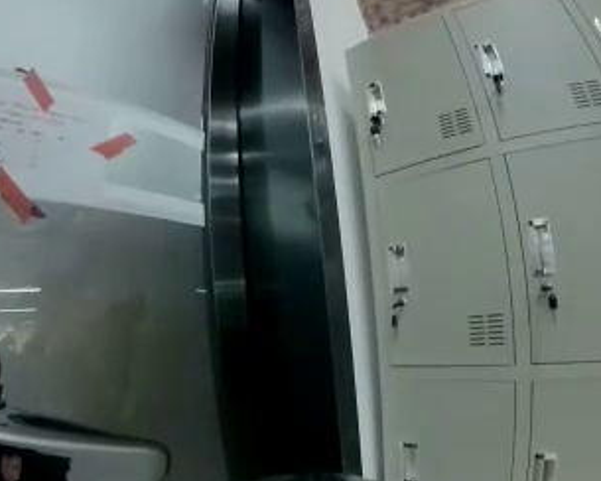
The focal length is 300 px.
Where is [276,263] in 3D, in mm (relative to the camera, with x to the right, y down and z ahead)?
(-49, 45, 618)

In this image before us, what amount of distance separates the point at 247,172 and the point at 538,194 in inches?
24.37

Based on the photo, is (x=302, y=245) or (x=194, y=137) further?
(x=194, y=137)

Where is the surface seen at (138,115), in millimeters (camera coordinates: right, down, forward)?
(-322, -265, 582)

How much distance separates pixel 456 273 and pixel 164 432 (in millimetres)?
634

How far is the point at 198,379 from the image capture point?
516mm

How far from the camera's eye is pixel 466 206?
1.847 feet

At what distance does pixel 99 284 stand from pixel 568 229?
2.670ft

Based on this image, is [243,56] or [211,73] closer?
[211,73]

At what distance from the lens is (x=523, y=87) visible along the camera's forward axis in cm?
52.9

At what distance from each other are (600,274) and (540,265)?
110 mm

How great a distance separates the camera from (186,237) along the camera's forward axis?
593mm

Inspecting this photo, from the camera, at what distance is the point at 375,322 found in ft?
2.24

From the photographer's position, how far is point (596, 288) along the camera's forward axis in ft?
1.24

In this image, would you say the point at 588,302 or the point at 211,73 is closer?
the point at 588,302

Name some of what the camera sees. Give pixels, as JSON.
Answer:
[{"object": "taped paper", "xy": [20, 140]}]

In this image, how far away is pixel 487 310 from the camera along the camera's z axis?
0.49m

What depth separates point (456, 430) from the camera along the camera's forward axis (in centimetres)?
46.4
